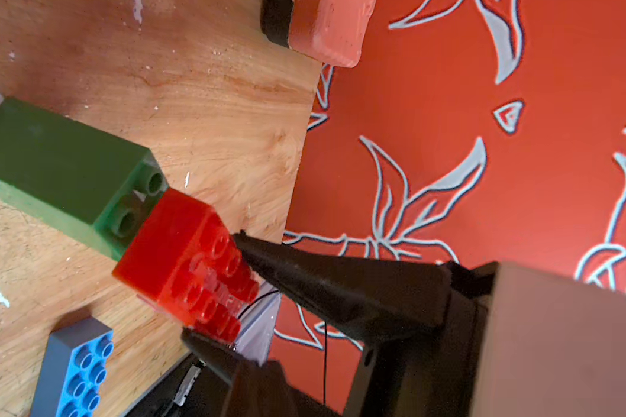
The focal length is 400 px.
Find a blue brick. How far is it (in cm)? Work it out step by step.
Position in the image: (80, 347)
Endpoints: (38, 381), (99, 396)
Apparent span = sqrt((99 - 38)**2 + (396 - 381)**2) = 63 px
Actual span ~ 3.6 cm
Depth = focal length * actual span / apparent span = 400 * 3.6 / 63 = 22.9 cm
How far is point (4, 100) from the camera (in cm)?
16.6
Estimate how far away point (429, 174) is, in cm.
58.7
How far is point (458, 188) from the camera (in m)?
0.574
